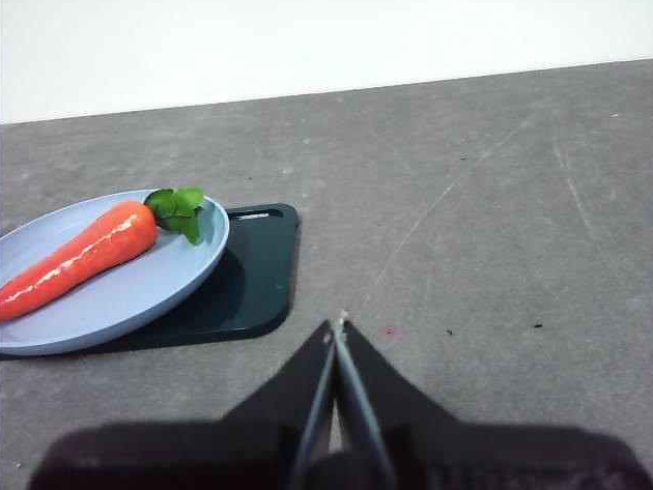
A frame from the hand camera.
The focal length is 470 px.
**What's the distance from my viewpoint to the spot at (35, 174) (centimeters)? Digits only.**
57.3

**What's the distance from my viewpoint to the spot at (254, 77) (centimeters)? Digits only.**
72.3

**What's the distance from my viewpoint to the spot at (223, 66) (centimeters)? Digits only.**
71.6

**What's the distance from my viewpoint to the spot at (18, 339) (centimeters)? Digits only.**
31.1

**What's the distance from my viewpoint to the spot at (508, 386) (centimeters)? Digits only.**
24.8

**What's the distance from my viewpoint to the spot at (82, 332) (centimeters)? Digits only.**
28.2

